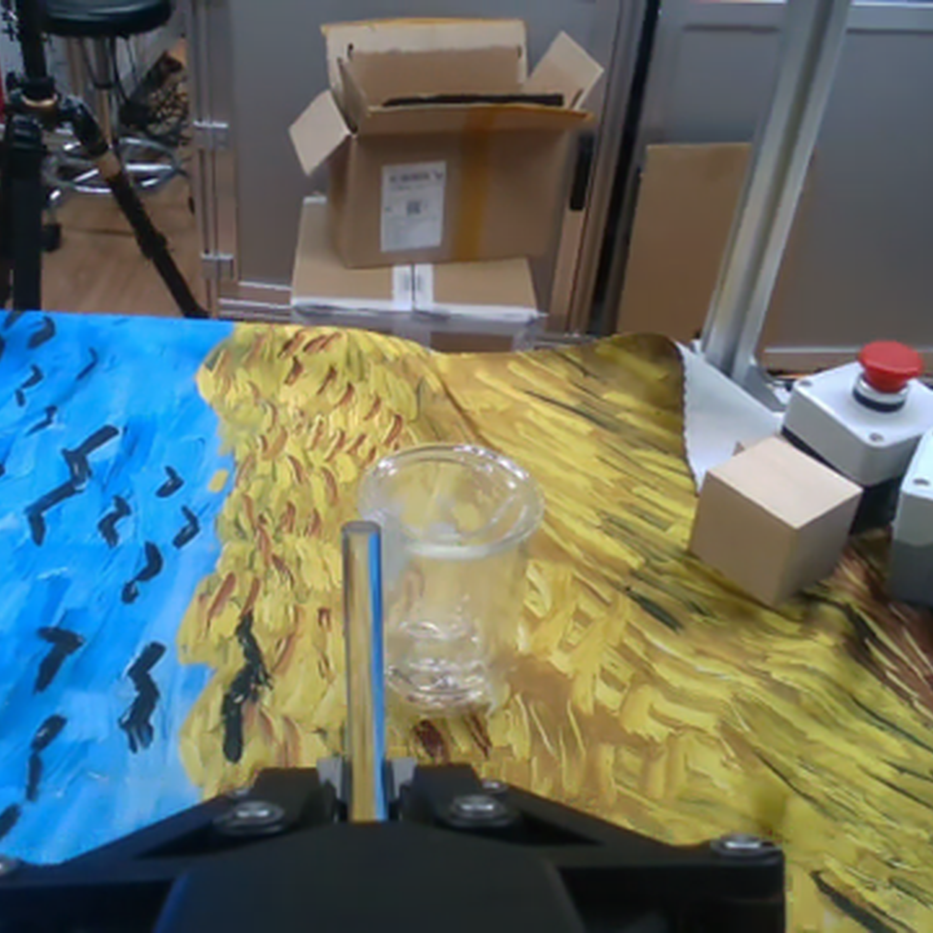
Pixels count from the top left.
The span of the wooden block located at (778, 504) from edge to edge is 3.5 inches.
The distance from the camera to the wooden block located at (778, 504) is 24.3 inches.
